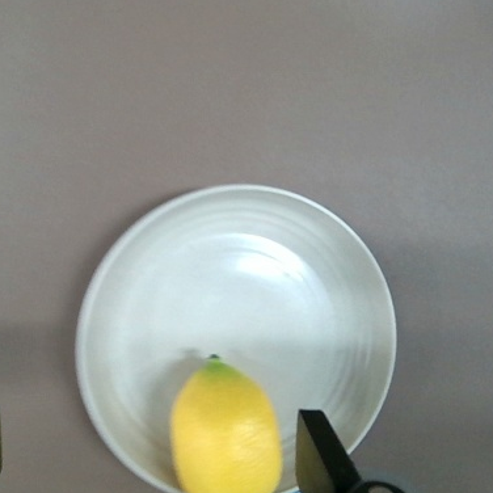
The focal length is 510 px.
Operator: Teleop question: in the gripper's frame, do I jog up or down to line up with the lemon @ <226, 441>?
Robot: Down
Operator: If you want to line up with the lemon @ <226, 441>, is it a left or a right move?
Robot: Right
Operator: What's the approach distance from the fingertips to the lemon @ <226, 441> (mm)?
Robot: About 106 millimeters
